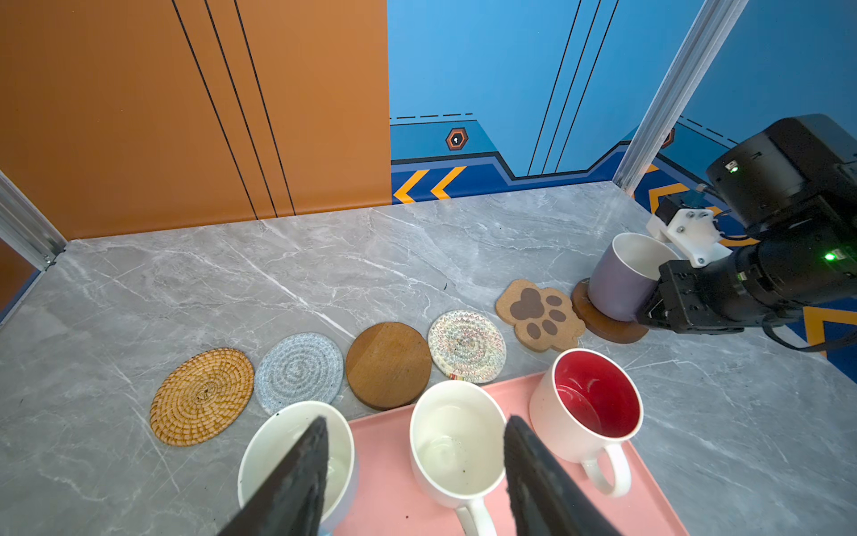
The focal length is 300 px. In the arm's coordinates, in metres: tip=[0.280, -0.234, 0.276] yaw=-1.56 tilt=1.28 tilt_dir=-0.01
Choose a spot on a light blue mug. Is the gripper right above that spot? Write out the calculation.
Light blue mug: pixel (278, 445)
Spot straight below the gripper: below the picture
Gap right in the picture ≈ -0.100 m
Gap up in the picture ≈ 0.051 m
Picture right, in the arm's axes = (cos(yaw), sin(yaw)) = (cos(-1.56), sin(-1.56)) = (0.011, -1.000)
Picture up, in the arm's axes = (-sin(yaw), cos(yaw)) = (1.000, 0.011)
Move = gap right × picture right + gap up × picture up = -0.100 × (0.011, -1.000) + 0.051 × (1.000, 0.011) = (0.050, 0.101) m
New position = tip + move = (0.280, -0.234) + (0.050, 0.101) = (0.330, -0.133) m
Distance to move = √(0.050² + 0.101²) = 0.113 m
Lined up (within 0.02 m)? 0.113 ≥ 0.02, so no
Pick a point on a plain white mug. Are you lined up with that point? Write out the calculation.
Plain white mug: pixel (456, 441)
Spot straight below the gripper: below the picture
Gap right in the picture ≈ 0.063 m
Gap up in the picture ≈ 0.075 m
Picture right, in the arm's axes = (cos(yaw), sin(yaw)) = (cos(-1.56), sin(-1.56)) = (0.011, -1.000)
Picture up, in the arm's axes = (-sin(yaw), cos(yaw)) = (1.000, 0.011)
Move = gap right × picture right + gap up × picture up = 0.063 × (0.011, -1.000) + 0.075 × (1.000, 0.011) = (0.076, -0.062) m
New position = tip + move = (0.280, -0.234) + (0.076, -0.062) = (0.356, -0.296) m
Distance to move = √(0.076² + (-0.062)²) = 0.098 m
Lined up (within 0.02 m)? 0.098 ≥ 0.02, so no
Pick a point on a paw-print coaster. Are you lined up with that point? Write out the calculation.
Paw-print coaster: pixel (540, 315)
Spot straight below the gripper: below the picture
Gap right in the picture ≈ 0.206 m
Gap up in the picture ≈ 0.239 m
Picture right, in the arm's axes = (cos(yaw), sin(yaw)) = (cos(-1.56), sin(-1.56)) = (0.011, -1.000)
Picture up, in the arm's axes = (-sin(yaw), cos(yaw)) = (1.000, 0.011)
Move = gap right × picture right + gap up × picture up = 0.206 × (0.011, -1.000) + 0.239 × (1.000, 0.011) = (0.241, -0.203) m
New position = tip + move = (0.280, -0.234) + (0.241, -0.203) = (0.521, -0.437) m
Distance to move = √(0.241² + (-0.203)²) = 0.315 m
Lined up (within 0.02 m)? 0.315 ≥ 0.02, so no
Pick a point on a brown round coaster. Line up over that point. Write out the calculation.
Brown round coaster: pixel (603, 325)
Spot straight below the gripper: below the picture
Gap right in the picture ≈ 0.291 m
Gap up in the picture ≈ 0.223 m
Picture right, in the arm's axes = (cos(yaw), sin(yaw)) = (cos(-1.56), sin(-1.56)) = (0.011, -1.000)
Picture up, in the arm's axes = (-sin(yaw), cos(yaw)) = (1.000, 0.011)
Move = gap right × picture right + gap up × picture up = 0.291 × (0.011, -1.000) + 0.223 × (1.000, 0.011) = (0.226, -0.289) m
New position = tip + move = (0.280, -0.234) + (0.226, -0.289) = (0.506, -0.523) m
Distance to move = √(0.226² + (-0.289)²) = 0.367 m
Lined up before moving (within 0.02 m)? 0.367 ≥ 0.02, so no
